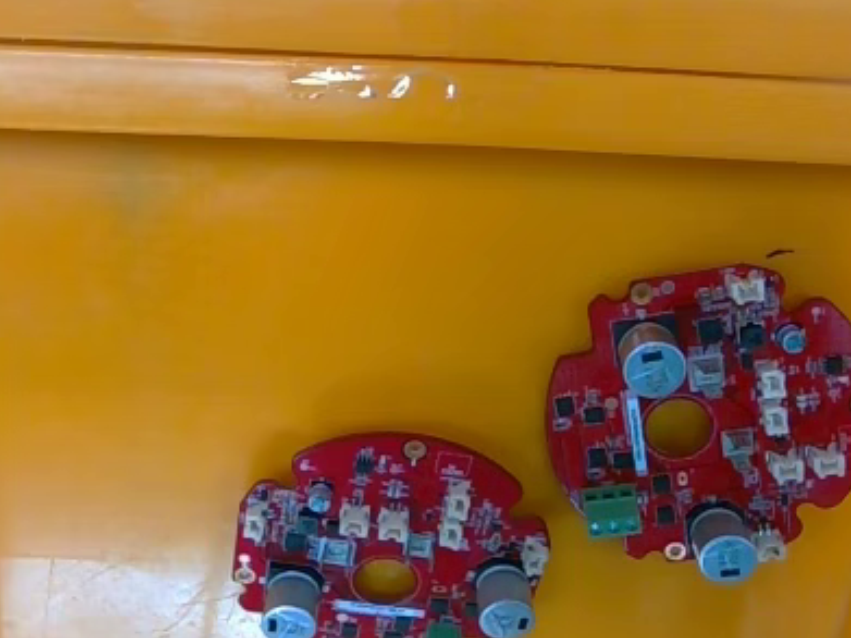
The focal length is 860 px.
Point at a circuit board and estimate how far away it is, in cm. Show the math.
Position in the image: (782, 412)
Opposite edges: (580, 352), (850, 488)
Apparent span = √((850 - 580)² + (488 - 352)²) = 302 px
Real span ≈ 8.6 cm
Depth = focal length × real span / apparent span = 860 × 8.6 / 302 = 24.5 cm
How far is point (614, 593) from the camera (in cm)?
27.2
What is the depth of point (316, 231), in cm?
23.1
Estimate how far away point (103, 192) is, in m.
0.226
